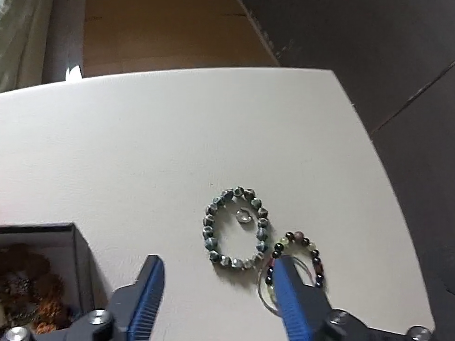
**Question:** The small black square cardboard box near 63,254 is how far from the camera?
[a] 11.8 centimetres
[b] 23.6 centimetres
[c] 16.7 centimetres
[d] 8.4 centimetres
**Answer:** [c]

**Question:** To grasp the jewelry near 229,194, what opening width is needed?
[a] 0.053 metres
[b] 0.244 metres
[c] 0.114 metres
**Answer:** [a]

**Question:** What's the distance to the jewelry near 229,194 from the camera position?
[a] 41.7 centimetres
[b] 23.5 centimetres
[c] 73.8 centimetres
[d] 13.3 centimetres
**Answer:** [b]

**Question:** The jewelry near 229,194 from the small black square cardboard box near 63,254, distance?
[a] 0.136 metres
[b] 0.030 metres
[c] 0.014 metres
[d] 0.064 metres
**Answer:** [a]

